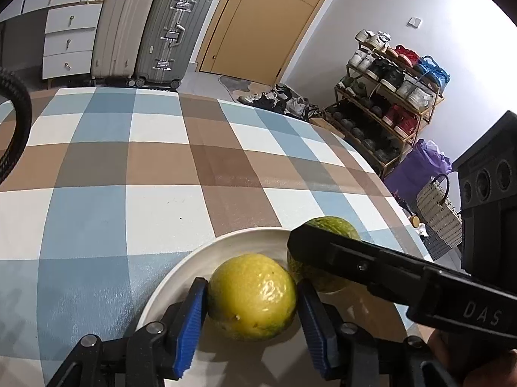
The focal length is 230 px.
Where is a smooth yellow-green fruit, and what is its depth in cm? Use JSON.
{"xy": [252, 297], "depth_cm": 9.7}
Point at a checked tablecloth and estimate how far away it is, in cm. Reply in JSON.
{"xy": [109, 199], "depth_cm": 15.3}
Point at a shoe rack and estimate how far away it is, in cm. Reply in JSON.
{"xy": [391, 97], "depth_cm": 116.6}
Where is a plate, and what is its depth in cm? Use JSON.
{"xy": [169, 285], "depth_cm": 10.9}
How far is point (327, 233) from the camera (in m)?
0.103
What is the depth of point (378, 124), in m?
1.351
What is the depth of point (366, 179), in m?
0.375
